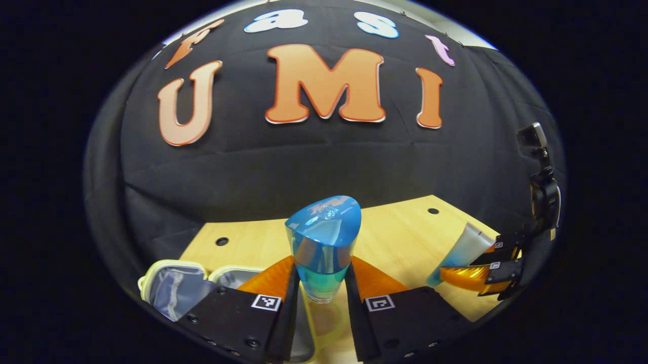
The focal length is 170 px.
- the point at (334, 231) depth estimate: 3in
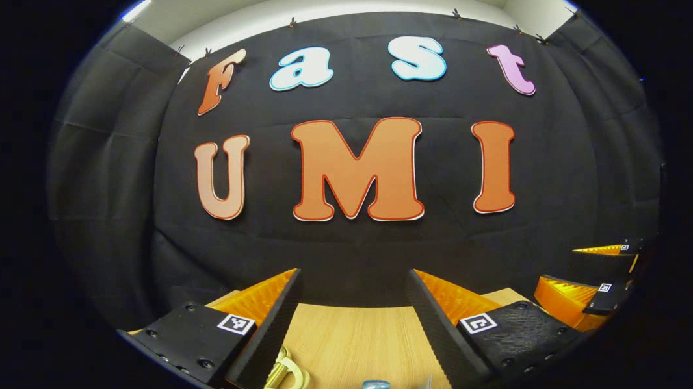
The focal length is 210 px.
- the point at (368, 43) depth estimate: 22in
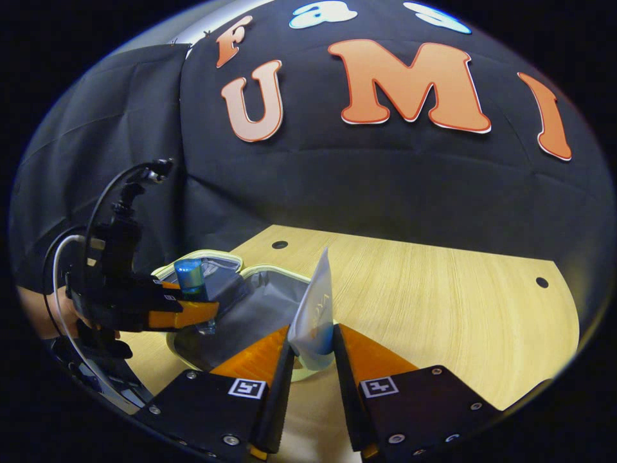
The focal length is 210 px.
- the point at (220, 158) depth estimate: 30in
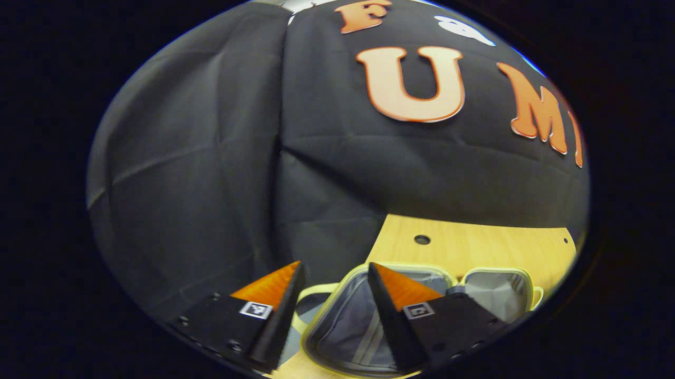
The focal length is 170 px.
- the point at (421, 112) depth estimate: 16in
